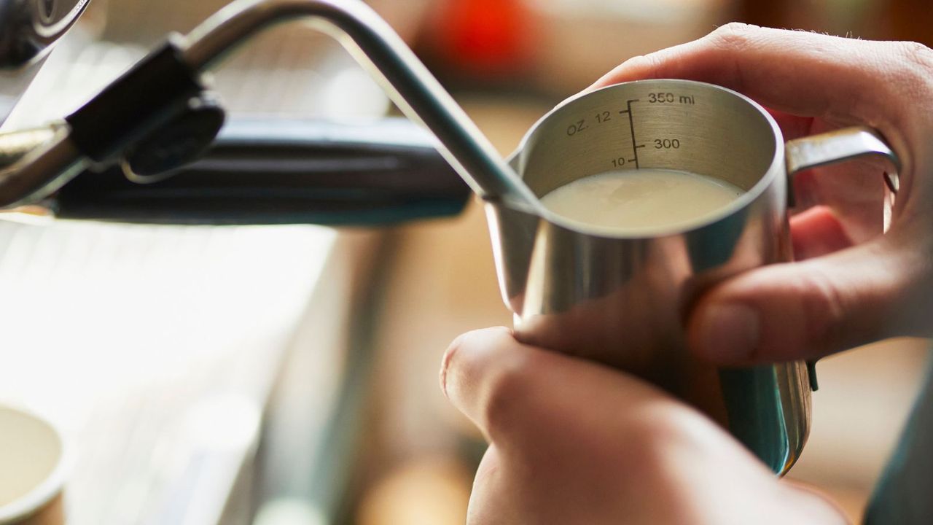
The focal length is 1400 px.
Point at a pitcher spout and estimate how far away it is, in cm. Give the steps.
Position in the image: (512, 249)
Opposite edges: (506, 203), (517, 315)
Apparent size = √((517 − 506)² + (315 − 203)²) = 113 px
Actual size ≈ 2.9 cm
Depth = focal length × actual size ÷ apparent size = 1400 × 2.9 ÷ 113 = 35.9 cm
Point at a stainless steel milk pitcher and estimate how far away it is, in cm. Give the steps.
Position in the image: (662, 265)
Opposite edges: (603, 88), (780, 472)
Apparent size = √((780 − 603)² + (472 − 88)²) = 423 px
Actual size ≈ 11.1 cm
Depth = focal length × actual size ÷ apparent size = 1400 × 11.1 ÷ 423 = 36.7 cm
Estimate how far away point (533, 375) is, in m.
0.376
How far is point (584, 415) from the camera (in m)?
0.363
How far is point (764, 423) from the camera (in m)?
0.377
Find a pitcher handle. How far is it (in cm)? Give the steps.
Position in the image: (837, 154)
Opposite edges: (810, 388), (846, 128)
Apparent size = √((846 − 810)² + (388 − 128)²) = 262 px
Actual size ≈ 6.9 cm
Depth = focal length × actual size ÷ apparent size = 1400 × 6.9 ÷ 262 = 36.9 cm
